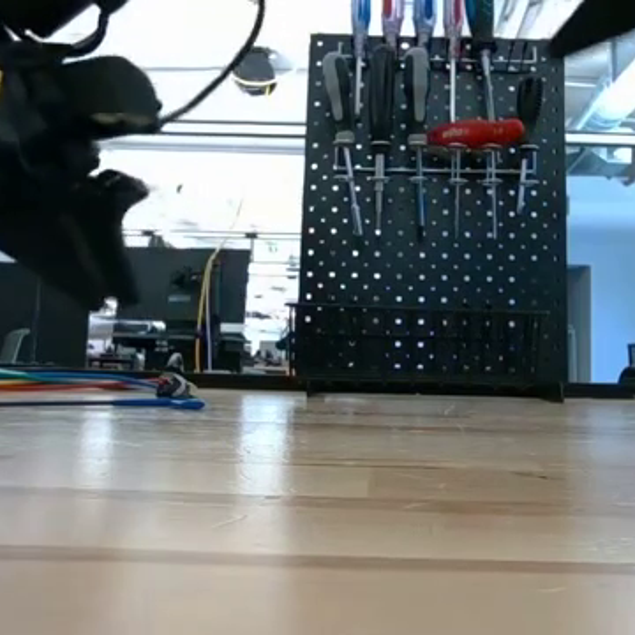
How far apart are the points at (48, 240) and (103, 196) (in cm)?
6.5
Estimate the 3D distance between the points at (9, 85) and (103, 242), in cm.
9.9
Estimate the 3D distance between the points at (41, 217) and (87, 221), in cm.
5.6
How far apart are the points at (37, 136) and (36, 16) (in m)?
0.071
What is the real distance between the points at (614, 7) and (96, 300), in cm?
31.4
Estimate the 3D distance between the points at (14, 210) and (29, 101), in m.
0.060
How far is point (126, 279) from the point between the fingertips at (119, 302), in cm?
2.3
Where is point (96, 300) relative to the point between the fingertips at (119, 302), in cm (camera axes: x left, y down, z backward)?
0.3, 0.0, 2.3
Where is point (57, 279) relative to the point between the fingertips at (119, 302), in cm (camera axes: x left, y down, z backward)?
2.1, -1.2, 2.9
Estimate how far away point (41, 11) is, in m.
0.321
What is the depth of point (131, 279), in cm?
36.6
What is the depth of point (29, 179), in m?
0.290
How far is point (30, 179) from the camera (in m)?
0.290
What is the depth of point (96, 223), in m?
0.369
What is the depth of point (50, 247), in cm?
31.5
